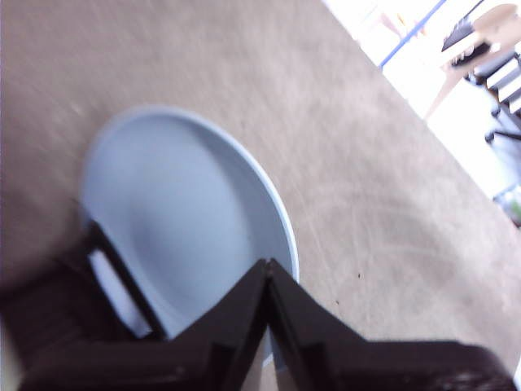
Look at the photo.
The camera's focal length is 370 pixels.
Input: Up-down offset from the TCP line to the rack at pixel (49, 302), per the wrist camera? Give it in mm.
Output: 121 down
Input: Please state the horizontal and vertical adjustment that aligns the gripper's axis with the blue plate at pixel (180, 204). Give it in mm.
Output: 69 to the left, 37 down
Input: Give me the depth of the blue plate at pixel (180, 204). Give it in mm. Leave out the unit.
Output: 289
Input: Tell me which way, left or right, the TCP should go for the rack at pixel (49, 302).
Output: left
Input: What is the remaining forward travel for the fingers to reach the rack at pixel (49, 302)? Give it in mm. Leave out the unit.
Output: 154
